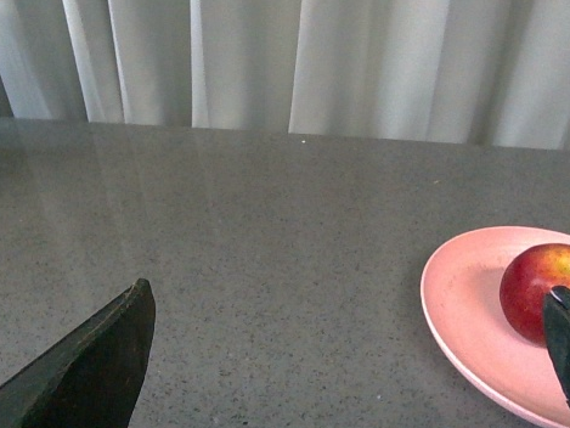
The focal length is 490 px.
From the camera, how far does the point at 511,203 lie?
0.562 meters

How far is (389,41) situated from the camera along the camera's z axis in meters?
0.643

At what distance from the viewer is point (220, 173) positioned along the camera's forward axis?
63.2cm

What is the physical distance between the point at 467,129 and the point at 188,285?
0.465 m

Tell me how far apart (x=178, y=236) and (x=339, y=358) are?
0.226 meters

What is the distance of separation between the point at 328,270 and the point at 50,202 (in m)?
0.346

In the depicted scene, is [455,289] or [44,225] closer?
[455,289]

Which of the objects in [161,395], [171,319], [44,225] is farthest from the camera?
[44,225]

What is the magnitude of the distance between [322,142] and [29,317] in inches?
17.21

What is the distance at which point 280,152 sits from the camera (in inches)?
26.76

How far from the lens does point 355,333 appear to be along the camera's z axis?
15.86 inches

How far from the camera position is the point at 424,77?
644 mm

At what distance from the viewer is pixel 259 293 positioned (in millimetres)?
443

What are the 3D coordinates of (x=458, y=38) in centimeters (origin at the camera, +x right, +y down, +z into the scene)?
(22.5, -22.7, 61.2)

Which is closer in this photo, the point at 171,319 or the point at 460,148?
the point at 171,319

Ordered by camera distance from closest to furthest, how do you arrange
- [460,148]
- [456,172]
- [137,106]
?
[456,172]
[460,148]
[137,106]

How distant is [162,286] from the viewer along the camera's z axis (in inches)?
17.89

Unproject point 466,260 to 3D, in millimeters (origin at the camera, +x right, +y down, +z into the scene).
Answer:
(173, 45, 460)

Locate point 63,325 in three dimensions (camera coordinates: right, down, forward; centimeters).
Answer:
(-18.7, 9.4, 41.8)

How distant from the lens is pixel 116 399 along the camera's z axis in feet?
0.285

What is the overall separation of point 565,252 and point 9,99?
2.652 ft

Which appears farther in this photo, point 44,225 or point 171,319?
point 44,225

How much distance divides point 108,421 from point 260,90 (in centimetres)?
67.4
